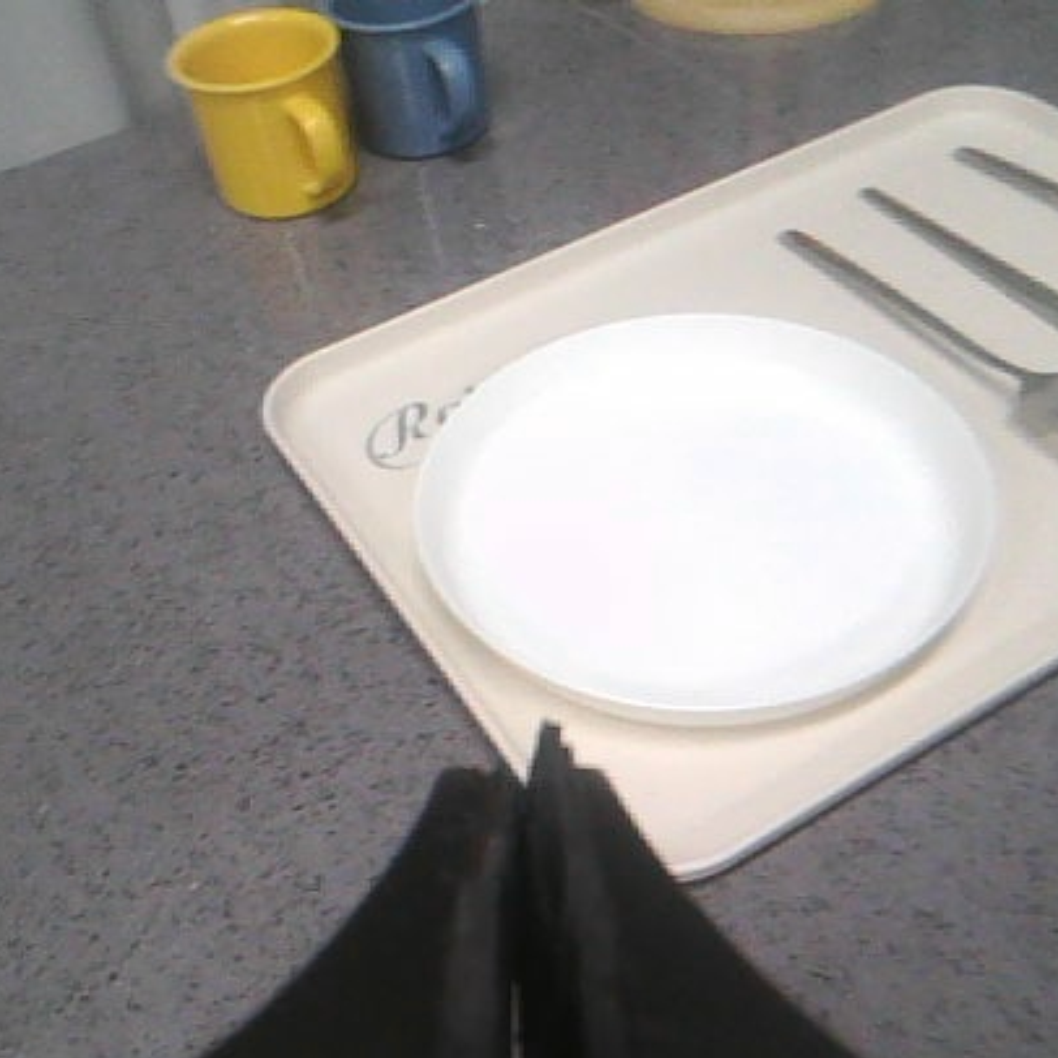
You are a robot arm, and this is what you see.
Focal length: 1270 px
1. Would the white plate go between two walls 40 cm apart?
yep
